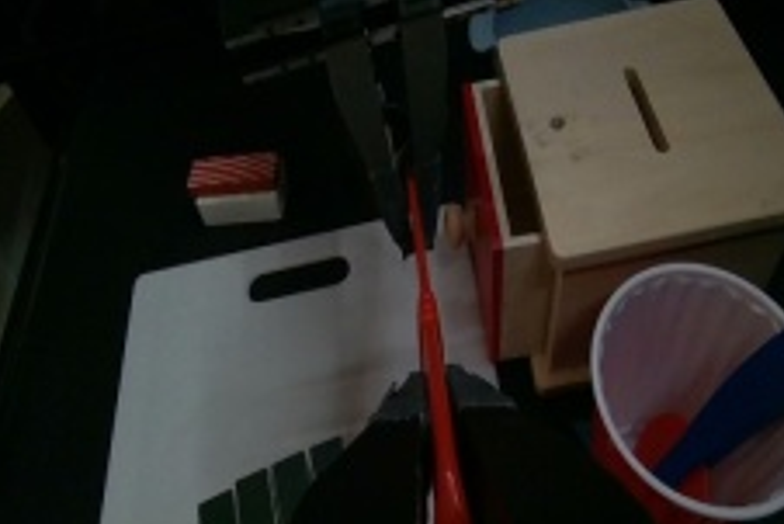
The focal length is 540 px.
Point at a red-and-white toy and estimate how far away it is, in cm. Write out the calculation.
Pixel: (237, 189)
Endpoints: (189, 189), (279, 189)
Size in the image = 279 - 189 = 90 px
Physical size ≈ 7.5 cm
Distance = focal length * physical size / size in the image = 540 * 7.5 / 90 = 45.0 cm
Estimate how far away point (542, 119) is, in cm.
32.8
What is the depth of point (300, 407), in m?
0.378
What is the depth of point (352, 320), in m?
0.403
